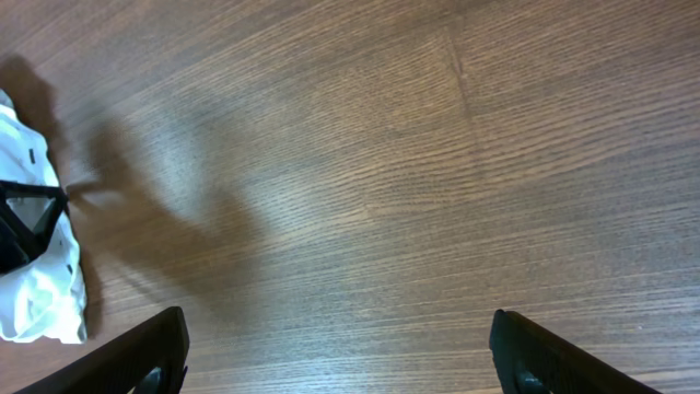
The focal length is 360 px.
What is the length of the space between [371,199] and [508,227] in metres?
0.084

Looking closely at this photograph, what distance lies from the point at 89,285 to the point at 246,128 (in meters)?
0.219

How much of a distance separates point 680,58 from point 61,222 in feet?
1.497

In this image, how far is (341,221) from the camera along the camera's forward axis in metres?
0.240

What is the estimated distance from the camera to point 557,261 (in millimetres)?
203

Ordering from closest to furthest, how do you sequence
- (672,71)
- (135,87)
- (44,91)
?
1. (672,71)
2. (135,87)
3. (44,91)

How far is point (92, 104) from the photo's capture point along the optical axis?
0.980 ft

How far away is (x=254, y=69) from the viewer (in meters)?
0.249

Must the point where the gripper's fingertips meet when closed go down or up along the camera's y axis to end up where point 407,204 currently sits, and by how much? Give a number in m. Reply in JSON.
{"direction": "up", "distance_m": 0.030}

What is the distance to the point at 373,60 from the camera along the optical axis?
8.80 inches

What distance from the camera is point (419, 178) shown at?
222 millimetres

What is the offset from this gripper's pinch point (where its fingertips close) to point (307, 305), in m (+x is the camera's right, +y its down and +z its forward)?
(-0.028, 0.044, 0.160)

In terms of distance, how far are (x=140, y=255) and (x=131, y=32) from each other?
181 mm

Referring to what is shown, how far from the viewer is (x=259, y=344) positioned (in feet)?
0.887

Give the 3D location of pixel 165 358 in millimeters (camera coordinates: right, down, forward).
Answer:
(-43, 38, 83)

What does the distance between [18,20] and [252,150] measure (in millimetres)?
264

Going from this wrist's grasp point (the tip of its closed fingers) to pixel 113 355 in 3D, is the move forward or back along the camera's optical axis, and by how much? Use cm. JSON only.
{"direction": "back", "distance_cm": 2.9}

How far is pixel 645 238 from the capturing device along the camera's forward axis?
0.189 metres

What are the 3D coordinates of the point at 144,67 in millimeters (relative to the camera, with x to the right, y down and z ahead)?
(-160, -102, 278)

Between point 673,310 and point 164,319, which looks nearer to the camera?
point 164,319

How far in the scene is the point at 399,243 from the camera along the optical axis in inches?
9.05

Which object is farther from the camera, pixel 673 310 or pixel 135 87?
pixel 135 87

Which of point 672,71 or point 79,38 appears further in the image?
point 79,38

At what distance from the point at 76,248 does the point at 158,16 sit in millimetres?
216

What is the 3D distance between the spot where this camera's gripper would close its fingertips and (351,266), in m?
0.147

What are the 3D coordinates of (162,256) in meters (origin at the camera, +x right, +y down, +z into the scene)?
(-0.152, 0.050, 0.291)

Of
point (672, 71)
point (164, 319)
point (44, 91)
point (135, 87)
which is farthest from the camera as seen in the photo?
point (44, 91)
